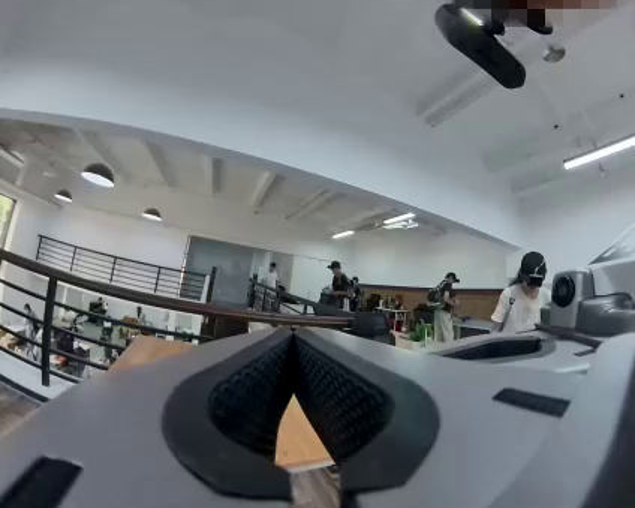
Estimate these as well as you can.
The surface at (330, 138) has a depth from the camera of 1.89 m.
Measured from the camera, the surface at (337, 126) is 1.95 m away.
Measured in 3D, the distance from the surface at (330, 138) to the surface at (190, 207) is 5.75 m.
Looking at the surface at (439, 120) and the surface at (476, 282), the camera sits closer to the surface at (439, 120).
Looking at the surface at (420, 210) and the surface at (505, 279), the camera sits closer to the surface at (420, 210).
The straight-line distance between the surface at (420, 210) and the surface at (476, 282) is 3.34 m.
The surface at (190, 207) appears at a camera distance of 6.07 m.
